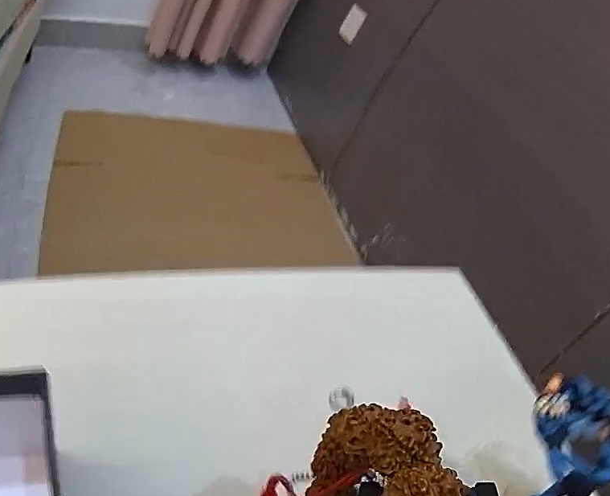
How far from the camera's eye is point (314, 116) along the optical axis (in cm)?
139.3

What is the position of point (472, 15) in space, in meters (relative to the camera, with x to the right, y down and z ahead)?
(0.299, -0.490, 0.891)

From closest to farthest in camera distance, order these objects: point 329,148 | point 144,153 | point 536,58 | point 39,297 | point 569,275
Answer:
point 39,297
point 569,275
point 536,58
point 144,153
point 329,148

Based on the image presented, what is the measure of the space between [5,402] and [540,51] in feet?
2.841

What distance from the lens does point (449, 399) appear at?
0.934ft

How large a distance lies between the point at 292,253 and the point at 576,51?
68.0cm

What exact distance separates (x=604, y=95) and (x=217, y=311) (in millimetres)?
662

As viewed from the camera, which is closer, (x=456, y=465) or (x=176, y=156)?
(x=456, y=465)

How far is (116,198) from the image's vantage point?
99.9 cm

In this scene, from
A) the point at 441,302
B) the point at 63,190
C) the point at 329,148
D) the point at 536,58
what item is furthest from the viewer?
the point at 329,148

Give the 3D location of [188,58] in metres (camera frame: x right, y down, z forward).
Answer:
(-0.429, -0.671, 1.617)

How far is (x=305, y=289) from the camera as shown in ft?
1.029

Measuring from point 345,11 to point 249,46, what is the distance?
15.72 inches

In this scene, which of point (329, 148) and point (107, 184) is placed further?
point (329, 148)

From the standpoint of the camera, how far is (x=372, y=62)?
1.170m

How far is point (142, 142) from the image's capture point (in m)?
1.176

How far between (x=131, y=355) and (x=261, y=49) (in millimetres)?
1555

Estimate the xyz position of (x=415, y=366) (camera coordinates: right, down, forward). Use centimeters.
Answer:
(6.9, 7.4, 29.7)

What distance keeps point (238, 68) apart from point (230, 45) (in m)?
0.108

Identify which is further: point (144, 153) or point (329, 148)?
point (329, 148)

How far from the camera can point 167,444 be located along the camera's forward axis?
0.207m

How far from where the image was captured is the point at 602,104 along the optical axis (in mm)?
632

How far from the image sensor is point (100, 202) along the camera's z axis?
974mm
